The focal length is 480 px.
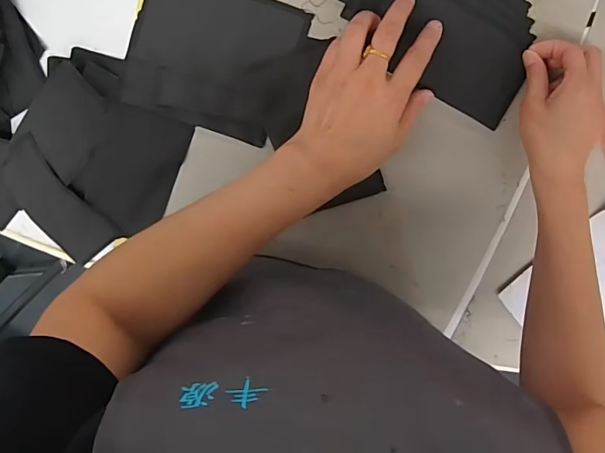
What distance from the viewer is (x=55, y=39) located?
0.398 meters

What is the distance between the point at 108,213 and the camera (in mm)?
464

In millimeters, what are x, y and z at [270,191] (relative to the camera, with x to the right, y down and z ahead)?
(-23, -25, 339)

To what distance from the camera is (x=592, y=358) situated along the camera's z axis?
0.321 m

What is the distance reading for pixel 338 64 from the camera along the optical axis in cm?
34.6

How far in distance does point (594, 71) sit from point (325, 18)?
235mm

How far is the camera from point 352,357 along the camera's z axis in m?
0.235

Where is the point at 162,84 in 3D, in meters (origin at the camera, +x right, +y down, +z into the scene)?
(-0.130, -0.127, 0.410)

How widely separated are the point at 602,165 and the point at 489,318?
0.688ft

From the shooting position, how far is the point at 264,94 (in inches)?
15.94

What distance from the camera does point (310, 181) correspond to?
1.139 feet

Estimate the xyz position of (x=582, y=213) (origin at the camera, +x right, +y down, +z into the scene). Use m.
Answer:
(0.227, -0.007, 0.343)

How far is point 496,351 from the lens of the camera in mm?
521

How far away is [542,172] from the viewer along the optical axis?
343 millimetres

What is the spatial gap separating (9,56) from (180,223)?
0.944ft
